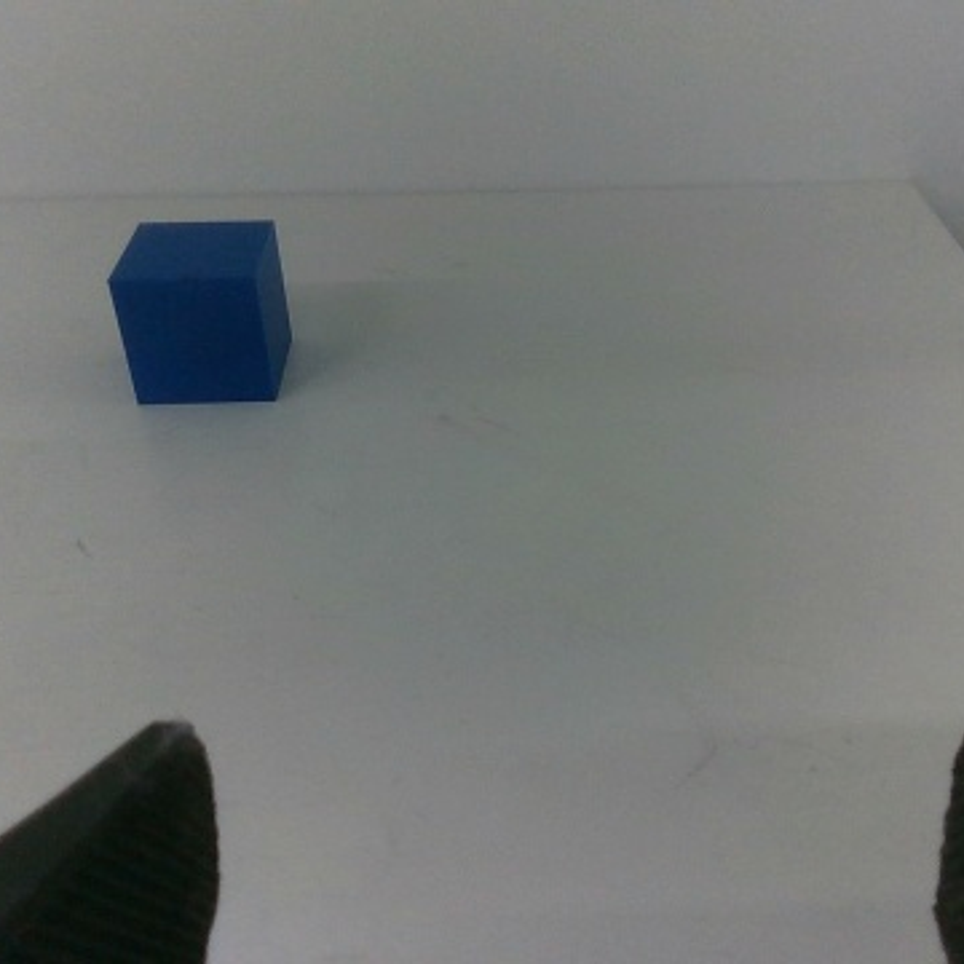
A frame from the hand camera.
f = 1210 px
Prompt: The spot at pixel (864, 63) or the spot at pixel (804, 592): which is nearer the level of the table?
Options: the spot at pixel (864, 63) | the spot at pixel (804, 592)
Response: the spot at pixel (804, 592)

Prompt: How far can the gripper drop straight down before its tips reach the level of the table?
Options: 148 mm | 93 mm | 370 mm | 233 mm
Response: 148 mm

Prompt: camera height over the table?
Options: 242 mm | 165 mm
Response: 242 mm

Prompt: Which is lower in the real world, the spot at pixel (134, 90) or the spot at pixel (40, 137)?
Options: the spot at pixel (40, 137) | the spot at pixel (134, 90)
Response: the spot at pixel (40, 137)

